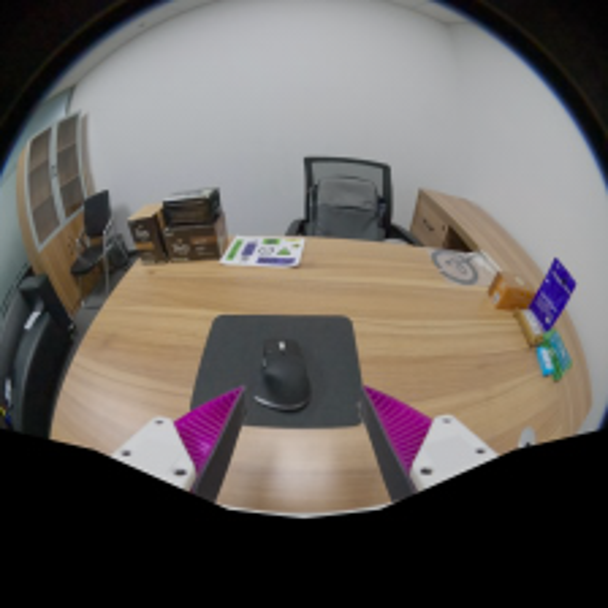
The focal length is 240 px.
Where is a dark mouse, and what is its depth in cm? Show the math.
Position in the image: (283, 384)
Opposite edges: (261, 374), (305, 374)
Size in pixels = 305 - 261 = 44 px
Actual size ≈ 5.9 cm
Distance from the camera = focal length · actual size / size in pixels = 240 · 5.9 / 44 = 32.2 cm
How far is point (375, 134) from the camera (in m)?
1.237
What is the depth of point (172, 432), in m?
0.085
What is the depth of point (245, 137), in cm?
129.3
